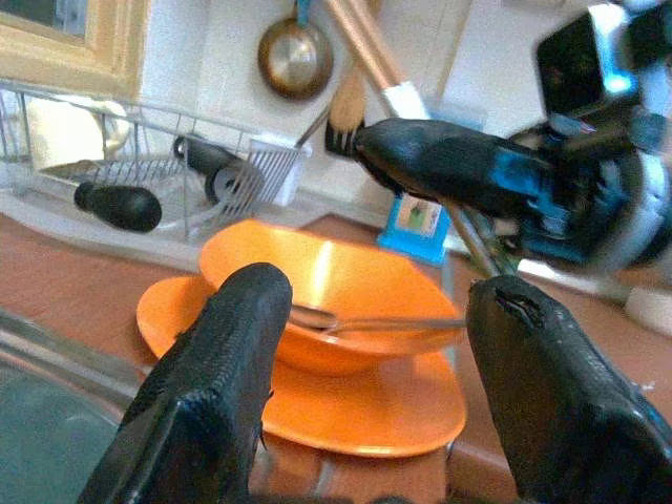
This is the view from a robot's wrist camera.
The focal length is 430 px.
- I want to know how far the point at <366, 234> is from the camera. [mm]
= 745
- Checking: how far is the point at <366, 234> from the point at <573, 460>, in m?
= 0.686
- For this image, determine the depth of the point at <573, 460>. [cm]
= 6.2
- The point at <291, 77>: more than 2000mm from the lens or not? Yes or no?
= No.
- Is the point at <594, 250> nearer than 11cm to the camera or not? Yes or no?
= No.
